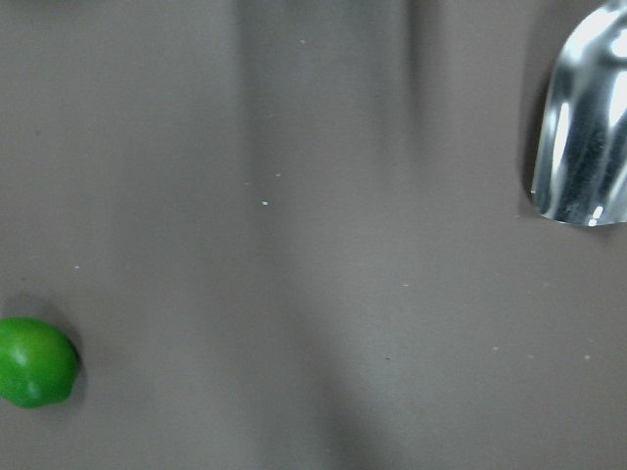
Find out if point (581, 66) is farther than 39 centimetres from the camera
no
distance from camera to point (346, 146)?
Somewhere near 32.6 centimetres.
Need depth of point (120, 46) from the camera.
It's 32.7 centimetres away.
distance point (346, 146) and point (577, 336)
Somewhere around 21.9 centimetres.
